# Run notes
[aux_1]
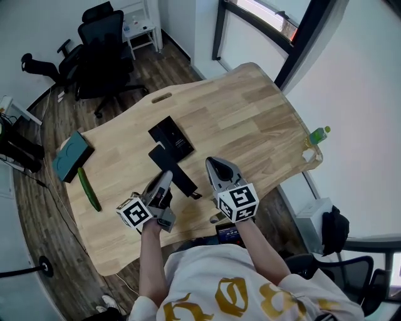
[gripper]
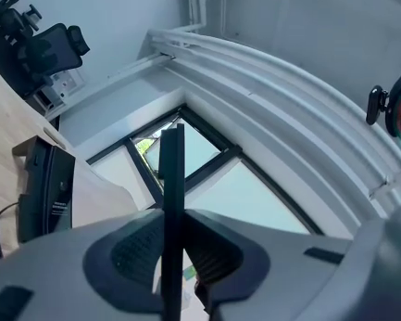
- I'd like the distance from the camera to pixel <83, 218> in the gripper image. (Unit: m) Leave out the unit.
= 0.30
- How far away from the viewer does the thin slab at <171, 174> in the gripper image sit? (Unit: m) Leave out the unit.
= 0.11
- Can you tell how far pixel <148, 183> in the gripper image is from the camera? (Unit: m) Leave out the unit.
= 1.20
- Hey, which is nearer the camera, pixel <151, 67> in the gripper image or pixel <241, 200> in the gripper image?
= pixel <241, 200> in the gripper image
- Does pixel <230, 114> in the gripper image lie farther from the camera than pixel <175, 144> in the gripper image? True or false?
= true
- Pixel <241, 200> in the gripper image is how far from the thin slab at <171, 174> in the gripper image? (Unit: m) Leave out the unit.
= 1.22
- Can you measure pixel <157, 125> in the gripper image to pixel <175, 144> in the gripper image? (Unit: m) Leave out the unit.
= 1.58
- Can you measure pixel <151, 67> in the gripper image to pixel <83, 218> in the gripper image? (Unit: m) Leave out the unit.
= 2.15
